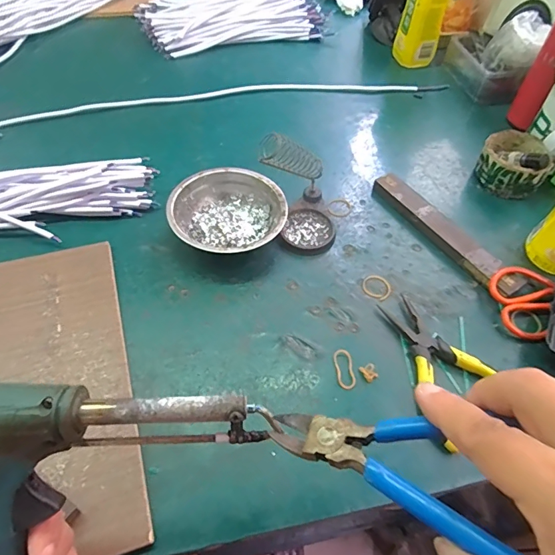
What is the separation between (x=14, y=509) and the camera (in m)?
0.224

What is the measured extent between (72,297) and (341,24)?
67.5 cm

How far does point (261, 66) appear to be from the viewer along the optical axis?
708 mm

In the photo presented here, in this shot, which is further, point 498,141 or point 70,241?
point 498,141

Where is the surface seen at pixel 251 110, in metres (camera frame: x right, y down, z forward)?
(-0.036, -0.237, 0.617)

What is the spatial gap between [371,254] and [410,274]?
0.048 m

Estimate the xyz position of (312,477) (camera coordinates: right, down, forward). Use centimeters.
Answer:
(2.8, 15.9, 34.6)

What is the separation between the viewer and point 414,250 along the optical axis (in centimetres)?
49.2

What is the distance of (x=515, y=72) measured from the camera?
2.057 feet

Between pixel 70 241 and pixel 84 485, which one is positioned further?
pixel 70 241

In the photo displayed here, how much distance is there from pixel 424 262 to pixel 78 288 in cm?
36.5

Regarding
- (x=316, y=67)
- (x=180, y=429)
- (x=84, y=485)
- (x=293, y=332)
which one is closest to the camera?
(x=84, y=485)

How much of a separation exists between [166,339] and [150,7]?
25.41 inches

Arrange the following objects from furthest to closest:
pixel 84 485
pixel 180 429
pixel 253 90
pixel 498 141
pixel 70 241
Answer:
pixel 253 90, pixel 498 141, pixel 70 241, pixel 180 429, pixel 84 485

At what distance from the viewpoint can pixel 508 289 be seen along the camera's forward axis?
444mm

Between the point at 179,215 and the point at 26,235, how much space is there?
168 mm

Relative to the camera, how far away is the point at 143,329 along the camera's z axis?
424mm

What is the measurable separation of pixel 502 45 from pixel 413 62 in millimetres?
131

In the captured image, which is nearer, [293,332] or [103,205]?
[293,332]

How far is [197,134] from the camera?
23.29 inches

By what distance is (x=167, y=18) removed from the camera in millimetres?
711

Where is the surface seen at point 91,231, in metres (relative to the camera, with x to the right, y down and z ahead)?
(-0.210, -0.052, 0.491)

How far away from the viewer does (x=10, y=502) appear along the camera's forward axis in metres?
0.223
